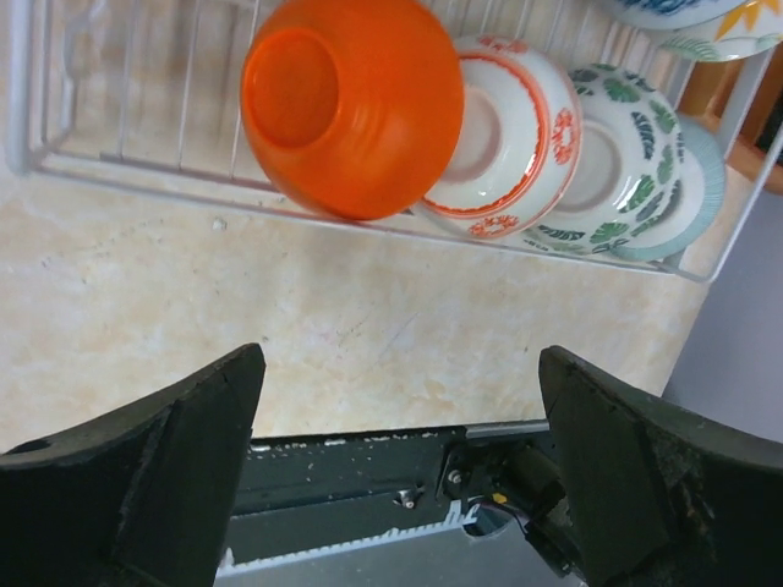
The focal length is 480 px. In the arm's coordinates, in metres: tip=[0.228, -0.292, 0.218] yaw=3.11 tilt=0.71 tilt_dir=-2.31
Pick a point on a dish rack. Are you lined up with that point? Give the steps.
Dish rack: at (96, 64)
Spot straight below the gripper: (254, 233)
Offset right in the image ≈ -0.072 m
Offset up in the image ≈ 0.100 m
Image right, in the arm's axes = (cos(yaw), sin(yaw)) = (cos(3.11), sin(3.11)) = (-1.000, 0.032)
Image up, in the arm's axes = (-sin(yaw), cos(yaw)) = (-0.032, -1.000)
Move = offset right × image right + offset up × image up = -0.072 × (-1.000, 0.032) + 0.100 × (-0.032, -1.000) = (0.069, -0.102) m
Goal = tip + move = (0.228, -0.292) + (0.069, -0.102) = (0.297, -0.394) m
Length of the move = √(0.069² + (-0.102)²) = 0.123 m
Lined up (within 0.02 m)? 0.123 ≥ 0.02, so no
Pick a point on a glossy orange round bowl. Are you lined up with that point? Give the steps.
Glossy orange round bowl: at (351, 82)
Spot straight below the gripper: (254, 233)
Offset right in the image ≈ 0.015 m
Offset up in the image ≈ 0.084 m
Image right, in the arm's axes = (cos(yaw), sin(yaw)) = (cos(3.11), sin(3.11)) = (-1.000, 0.032)
Image up, in the arm's axes = (-sin(yaw), cos(yaw)) = (-0.032, -1.000)
Move = offset right × image right + offset up × image up = 0.015 × (-1.000, 0.032) + 0.084 × (-0.032, -1.000) = (-0.018, -0.084) m
Goal = tip + move = (0.228, -0.292) + (-0.018, -0.084) = (0.210, -0.376) m
Length of the move = √((-0.018)² + (-0.084)²) = 0.086 m
Lined up (within 0.02 m)? 0.086 ≥ 0.02, so no
